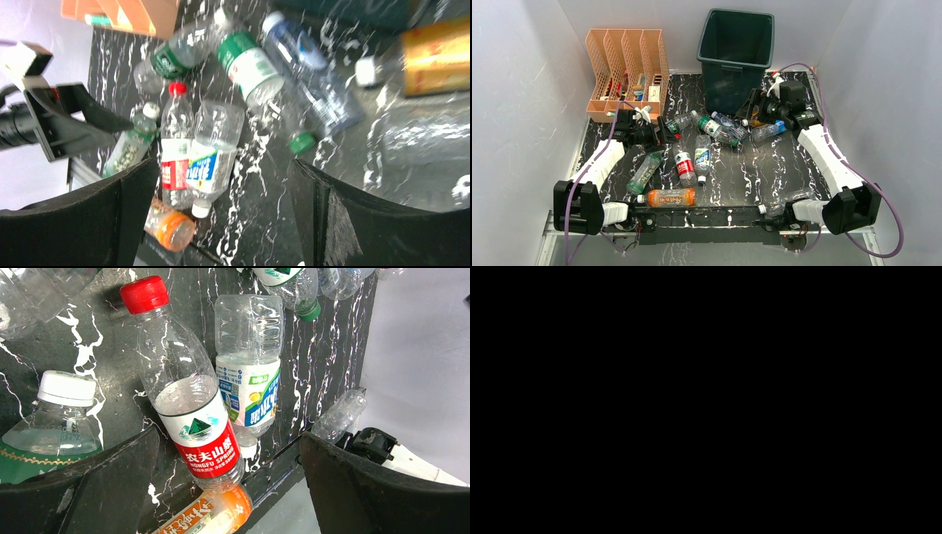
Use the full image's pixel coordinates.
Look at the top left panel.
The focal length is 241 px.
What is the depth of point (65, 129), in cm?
32.5
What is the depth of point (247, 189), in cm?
40.3
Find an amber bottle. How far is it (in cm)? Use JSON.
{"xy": [437, 55], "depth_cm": 21.2}
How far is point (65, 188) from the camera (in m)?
0.811
